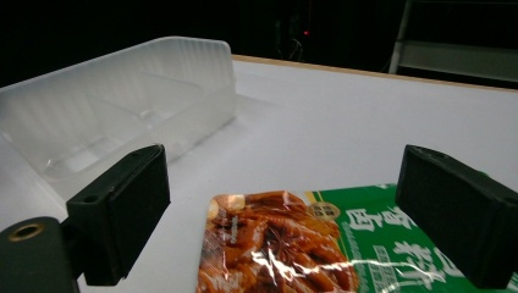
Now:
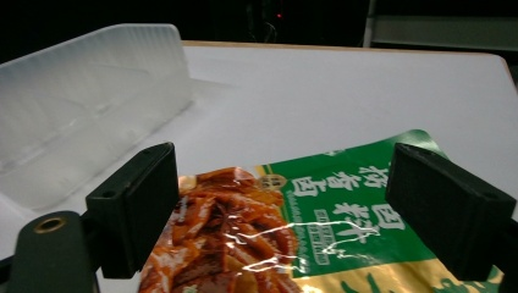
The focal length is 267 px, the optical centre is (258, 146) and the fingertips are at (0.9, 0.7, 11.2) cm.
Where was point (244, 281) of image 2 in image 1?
out of view
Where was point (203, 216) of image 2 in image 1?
[257, 240]
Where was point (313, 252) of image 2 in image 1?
[375, 291]
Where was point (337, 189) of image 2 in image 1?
[395, 226]
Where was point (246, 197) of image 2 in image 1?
[300, 224]
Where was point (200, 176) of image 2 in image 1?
[249, 196]
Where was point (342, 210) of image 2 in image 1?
[403, 250]
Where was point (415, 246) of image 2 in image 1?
out of view
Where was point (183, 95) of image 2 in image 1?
[228, 111]
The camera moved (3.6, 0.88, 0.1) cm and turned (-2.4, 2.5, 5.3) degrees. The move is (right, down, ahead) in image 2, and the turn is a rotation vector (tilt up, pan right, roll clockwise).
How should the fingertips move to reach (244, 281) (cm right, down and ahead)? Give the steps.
Match in image 1: out of view, so can't triangulate
Estimated depth ≈ 14.9 cm
Right of the camera = (x - centre x) * depth / focal length = (244 - 258) * 14.9 / 267 = -0.8 cm
Down from the camera = (y - centre y) * depth / focal length = (281 - 146) * 14.9 / 267 = 7.5 cm
Offset = (right, down, depth) - fingertips = (-0.8, 7.5, 14.9) - (0.9, 0.7, 11.2) = (-1.7, 6.8, 3.7) cm
If I closed now, would that point be between the fingertips? no
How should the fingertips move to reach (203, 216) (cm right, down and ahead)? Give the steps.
Match in image 1: (257, 240)
Lens distortion: small
Corrected for the turn = (257, 240) rotated by (2.4, -2.5, -5.3) degrees = (254, 228)
Disparity in x = 254 - 203 = 51 px
Pixels from centre = 254 - 258 = -4 px
Depth = (focal length * move right - pixels from centre * move ahead) / disparity = (267 * 3.6 - (-4) * 0.1) / 51 = (961.2 - (-0.4)) / 51 = 961.6 / 51 = 18.9 cm
Right of the camera = (x - centre x) * depth / focal length = (203 - 258) * 18.9 / 267 = -3.9 cm
Down from the camera = (y - centre y) * depth / focal length = (216 - 146) * 18.9 / 267 = 5.0 cm
Offset = (right, down, depth) - fingertips = (-3.9, 5.0, 18.9) - (0.9, 0.7, 11.2) = (-4.8, 4.3, 7.7) cm
If I closed now, would that point be between the fingertips? no
